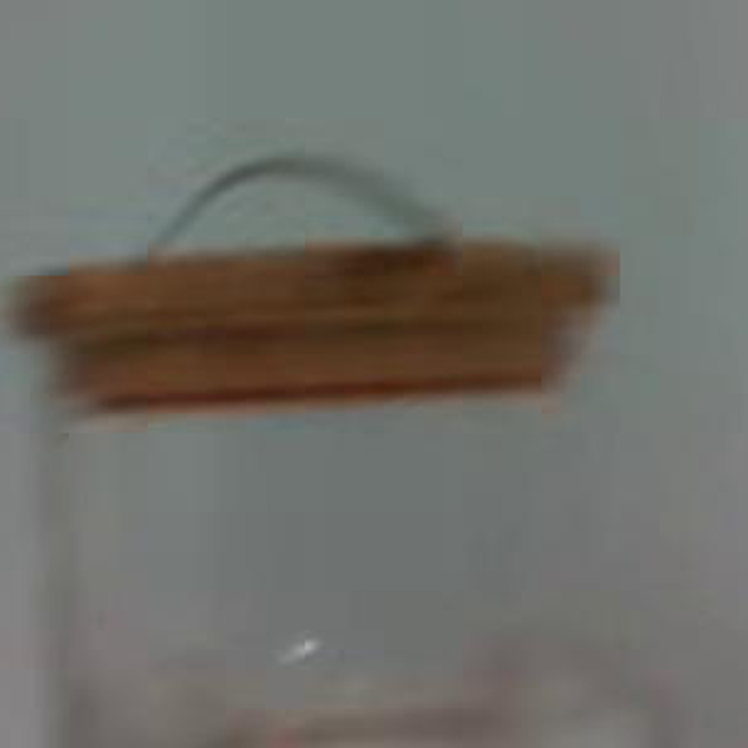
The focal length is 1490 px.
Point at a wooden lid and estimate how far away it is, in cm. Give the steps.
Location: (323, 323)
Opposite edges: (312, 247), (320, 402)
Apparent size = sqrt((320 - 312)**2 + (402 - 247)**2) = 155 px
Real size ~ 3.4 cm
Depth = focal length * real size / apparent size = 1490 * 3.4 / 155 = 32.7 cm
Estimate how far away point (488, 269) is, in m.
0.33
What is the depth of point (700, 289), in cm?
40.2
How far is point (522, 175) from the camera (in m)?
0.41
